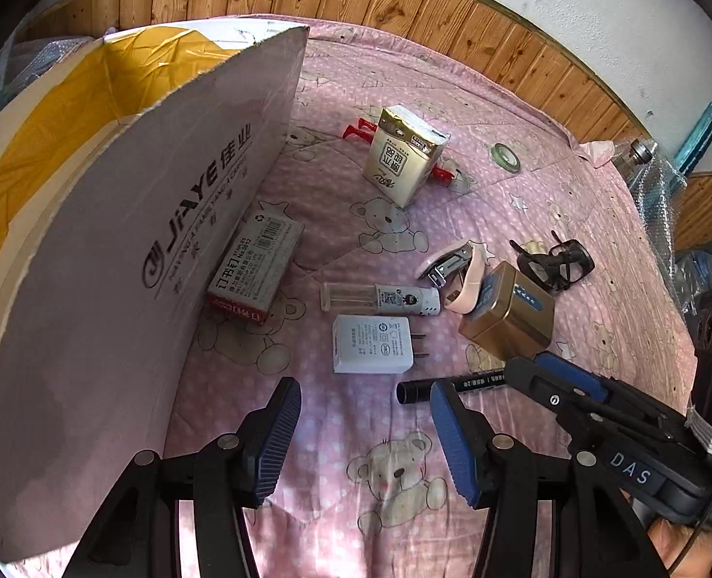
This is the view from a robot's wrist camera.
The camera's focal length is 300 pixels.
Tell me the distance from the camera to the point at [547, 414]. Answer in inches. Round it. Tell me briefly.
I'd estimate 7 inches.
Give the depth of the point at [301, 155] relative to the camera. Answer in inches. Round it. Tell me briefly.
It's roughly 10 inches from the lens.
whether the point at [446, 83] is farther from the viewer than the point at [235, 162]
yes
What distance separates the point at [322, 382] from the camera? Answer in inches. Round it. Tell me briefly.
Maybe 6 inches.
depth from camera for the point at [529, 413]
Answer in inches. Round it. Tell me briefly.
The camera is 7 inches from the point at [529, 413].
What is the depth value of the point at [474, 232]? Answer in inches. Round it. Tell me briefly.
The depth is 10 inches.
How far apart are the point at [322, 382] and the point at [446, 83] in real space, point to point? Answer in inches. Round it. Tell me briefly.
I get 24 inches.
